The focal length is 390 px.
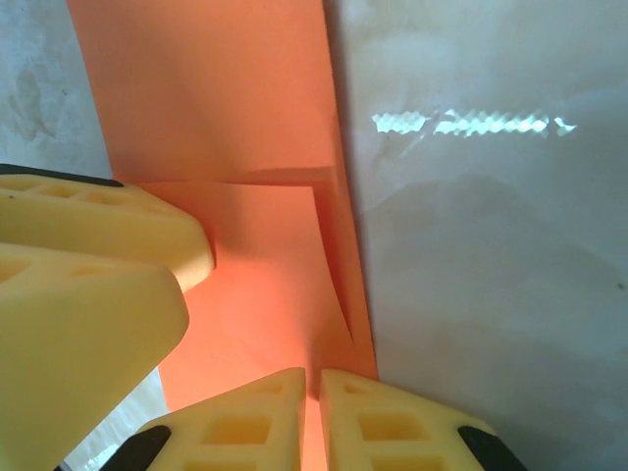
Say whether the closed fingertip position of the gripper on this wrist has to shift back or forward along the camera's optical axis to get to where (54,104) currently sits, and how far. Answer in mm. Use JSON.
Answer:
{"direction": "forward", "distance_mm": 49}

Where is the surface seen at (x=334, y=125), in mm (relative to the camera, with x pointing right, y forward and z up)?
(4, 70, 21)

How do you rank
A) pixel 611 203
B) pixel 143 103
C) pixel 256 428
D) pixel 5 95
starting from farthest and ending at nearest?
pixel 5 95 → pixel 143 103 → pixel 256 428 → pixel 611 203

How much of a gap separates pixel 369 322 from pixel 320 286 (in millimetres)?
13

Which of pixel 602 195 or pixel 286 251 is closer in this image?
pixel 602 195

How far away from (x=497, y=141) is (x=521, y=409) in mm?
44

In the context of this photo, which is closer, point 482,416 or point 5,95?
point 482,416

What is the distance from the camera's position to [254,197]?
86 mm

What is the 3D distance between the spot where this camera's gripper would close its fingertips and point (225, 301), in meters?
0.032

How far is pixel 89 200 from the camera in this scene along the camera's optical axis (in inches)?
3.50

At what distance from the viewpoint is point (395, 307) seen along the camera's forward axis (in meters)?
0.074

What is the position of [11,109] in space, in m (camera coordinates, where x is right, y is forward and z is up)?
(-0.135, 0.170, 0.058)

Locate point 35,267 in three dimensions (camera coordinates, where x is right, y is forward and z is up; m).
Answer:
(-0.044, 0.061, -0.004)

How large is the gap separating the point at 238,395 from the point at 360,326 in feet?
0.090

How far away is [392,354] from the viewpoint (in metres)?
0.078

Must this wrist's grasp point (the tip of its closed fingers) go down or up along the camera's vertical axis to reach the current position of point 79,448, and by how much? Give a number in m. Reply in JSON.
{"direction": "down", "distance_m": 0.114}

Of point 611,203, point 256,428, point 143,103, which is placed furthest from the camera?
point 143,103

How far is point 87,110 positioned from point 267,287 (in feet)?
0.302

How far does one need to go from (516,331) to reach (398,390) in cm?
2.7

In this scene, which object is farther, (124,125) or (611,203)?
(124,125)

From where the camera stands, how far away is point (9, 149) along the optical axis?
0.612 ft

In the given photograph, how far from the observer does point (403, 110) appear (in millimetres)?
63

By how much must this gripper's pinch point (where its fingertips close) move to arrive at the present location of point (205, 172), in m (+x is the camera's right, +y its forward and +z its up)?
(-0.027, 0.002, 0.052)

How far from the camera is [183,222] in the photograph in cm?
9.3

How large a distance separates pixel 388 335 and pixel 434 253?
0.021 metres

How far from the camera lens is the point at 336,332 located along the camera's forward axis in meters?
0.082

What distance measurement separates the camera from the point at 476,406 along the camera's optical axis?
0.069 metres
